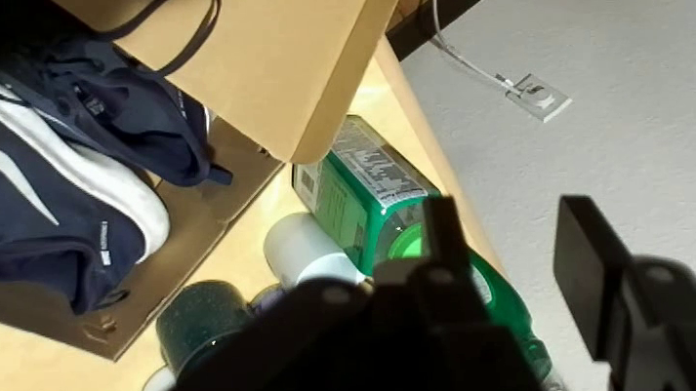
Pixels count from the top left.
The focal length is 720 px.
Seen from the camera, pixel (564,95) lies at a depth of 1426 millimetres.
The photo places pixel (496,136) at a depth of 1455 millimetres.
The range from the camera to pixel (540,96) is 1460 millimetres.
